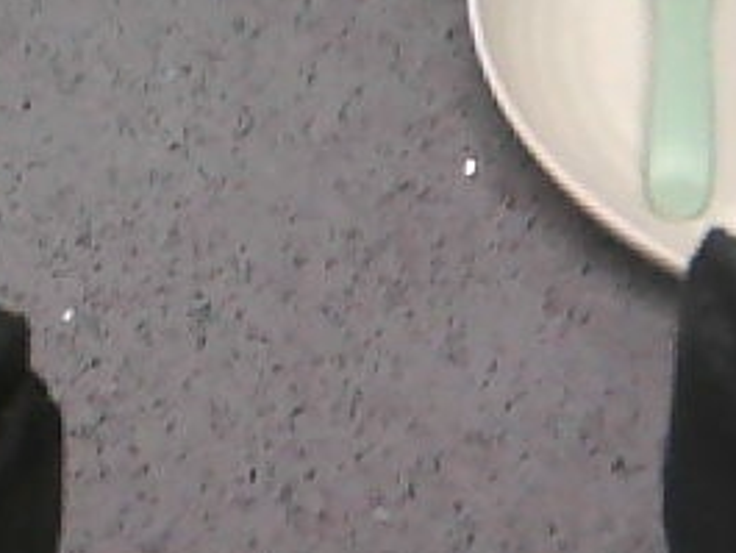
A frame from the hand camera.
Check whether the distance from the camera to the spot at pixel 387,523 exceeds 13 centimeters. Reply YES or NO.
YES
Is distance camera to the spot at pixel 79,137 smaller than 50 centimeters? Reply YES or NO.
YES
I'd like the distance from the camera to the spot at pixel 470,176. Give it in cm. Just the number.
37.3
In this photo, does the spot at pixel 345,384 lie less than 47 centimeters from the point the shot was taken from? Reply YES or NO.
YES
